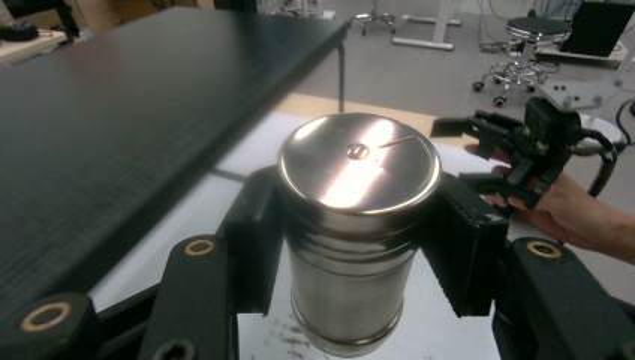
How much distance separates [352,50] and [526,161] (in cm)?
253.2

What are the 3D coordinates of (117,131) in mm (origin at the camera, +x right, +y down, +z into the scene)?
(-99, -24, 160)

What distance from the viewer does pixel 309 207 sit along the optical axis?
2.44 inches

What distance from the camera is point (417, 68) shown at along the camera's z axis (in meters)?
2.338

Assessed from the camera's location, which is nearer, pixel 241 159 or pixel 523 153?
pixel 523 153

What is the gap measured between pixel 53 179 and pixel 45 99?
8.9 cm

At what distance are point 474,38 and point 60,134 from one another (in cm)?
324.7

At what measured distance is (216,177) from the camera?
18.38 inches

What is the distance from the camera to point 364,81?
7.181ft

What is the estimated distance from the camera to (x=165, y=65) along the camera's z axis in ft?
0.736

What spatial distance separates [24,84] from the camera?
20.6cm

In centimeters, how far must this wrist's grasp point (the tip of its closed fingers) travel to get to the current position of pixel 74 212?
9.9

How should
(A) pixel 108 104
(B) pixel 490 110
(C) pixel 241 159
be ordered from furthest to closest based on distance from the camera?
(B) pixel 490 110, (C) pixel 241 159, (A) pixel 108 104

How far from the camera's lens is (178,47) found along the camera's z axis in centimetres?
25.2

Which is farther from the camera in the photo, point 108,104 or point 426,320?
point 426,320

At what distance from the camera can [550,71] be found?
226.0 cm

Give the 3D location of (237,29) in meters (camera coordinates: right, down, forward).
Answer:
(-0.071, -0.133, 0.284)

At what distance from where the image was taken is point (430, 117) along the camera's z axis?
616 millimetres

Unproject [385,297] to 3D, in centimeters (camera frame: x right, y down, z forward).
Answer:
(1.7, 2.9, 8.0)

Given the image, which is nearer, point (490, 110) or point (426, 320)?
point (426, 320)

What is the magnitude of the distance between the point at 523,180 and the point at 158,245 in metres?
0.394

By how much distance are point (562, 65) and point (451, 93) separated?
102.9 cm

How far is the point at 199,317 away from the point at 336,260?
0.029 meters

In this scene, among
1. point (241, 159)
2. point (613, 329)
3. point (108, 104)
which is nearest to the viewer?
point (613, 329)

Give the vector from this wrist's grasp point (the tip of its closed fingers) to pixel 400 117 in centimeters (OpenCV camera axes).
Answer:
(14.6, -12.6, 50.1)

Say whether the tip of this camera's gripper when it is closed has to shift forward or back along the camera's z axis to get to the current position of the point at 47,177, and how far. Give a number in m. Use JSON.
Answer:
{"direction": "forward", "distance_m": 0.020}

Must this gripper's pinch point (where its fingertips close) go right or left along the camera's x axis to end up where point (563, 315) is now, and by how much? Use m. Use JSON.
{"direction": "right", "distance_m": 0.029}
